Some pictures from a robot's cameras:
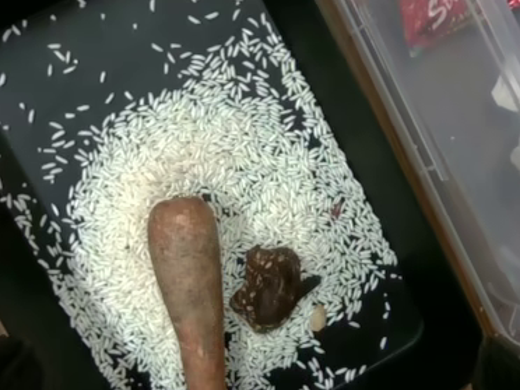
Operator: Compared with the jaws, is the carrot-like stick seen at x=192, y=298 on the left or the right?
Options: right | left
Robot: left
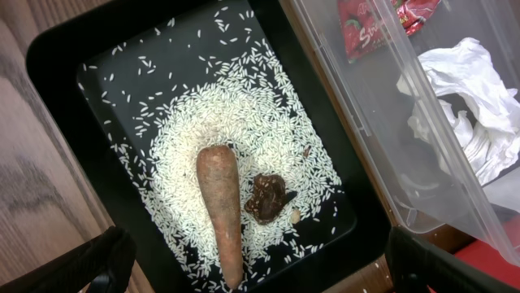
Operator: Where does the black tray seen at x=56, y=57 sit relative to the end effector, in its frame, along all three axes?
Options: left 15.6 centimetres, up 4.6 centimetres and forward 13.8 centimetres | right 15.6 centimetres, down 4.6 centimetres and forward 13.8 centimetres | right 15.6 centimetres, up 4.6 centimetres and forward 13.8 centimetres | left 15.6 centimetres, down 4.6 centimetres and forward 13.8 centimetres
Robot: left 15.6 centimetres, up 4.6 centimetres and forward 13.8 centimetres
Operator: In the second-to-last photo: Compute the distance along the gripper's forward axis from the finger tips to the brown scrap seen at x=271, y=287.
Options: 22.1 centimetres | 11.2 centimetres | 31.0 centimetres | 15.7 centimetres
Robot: 11.2 centimetres
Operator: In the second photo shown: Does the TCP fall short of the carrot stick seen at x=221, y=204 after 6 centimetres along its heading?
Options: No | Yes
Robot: Yes
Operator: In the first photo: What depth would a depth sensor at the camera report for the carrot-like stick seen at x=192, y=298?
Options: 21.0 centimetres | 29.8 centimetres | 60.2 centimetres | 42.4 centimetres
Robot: 21.0 centimetres
